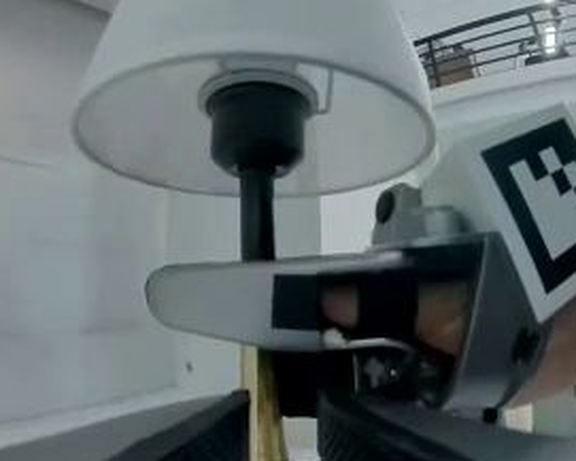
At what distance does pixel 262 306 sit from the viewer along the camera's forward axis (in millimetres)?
104

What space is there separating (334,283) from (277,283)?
0.018 m

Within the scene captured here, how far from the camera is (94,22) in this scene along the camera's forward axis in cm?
33.5

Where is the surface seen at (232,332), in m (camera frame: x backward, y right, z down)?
(-0.107, -0.019, 0.035)

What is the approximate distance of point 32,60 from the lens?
0.919 feet

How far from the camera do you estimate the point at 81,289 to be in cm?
31.9

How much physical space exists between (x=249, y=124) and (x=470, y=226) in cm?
8.9

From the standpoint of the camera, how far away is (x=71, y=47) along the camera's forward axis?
315 mm

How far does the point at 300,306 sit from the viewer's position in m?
0.100

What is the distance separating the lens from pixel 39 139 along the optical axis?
290mm

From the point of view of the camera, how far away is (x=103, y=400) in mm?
314

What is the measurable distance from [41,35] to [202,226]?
1.001 feet

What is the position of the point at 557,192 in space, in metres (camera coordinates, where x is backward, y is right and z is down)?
(-0.089, 0.091, -0.013)

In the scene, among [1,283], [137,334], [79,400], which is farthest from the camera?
[137,334]

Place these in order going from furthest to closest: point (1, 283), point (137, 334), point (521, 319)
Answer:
point (137, 334) > point (1, 283) > point (521, 319)

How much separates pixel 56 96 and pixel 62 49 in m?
0.064

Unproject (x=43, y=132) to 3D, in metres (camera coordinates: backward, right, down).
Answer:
(-0.295, -0.270, -0.109)

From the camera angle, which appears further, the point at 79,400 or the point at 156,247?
the point at 156,247

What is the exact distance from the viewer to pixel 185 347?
36.3 cm

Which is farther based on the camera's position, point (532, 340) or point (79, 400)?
point (79, 400)

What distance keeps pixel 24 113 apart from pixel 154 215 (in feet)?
0.643

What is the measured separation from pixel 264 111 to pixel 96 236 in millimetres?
309

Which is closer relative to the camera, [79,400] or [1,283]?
[1,283]
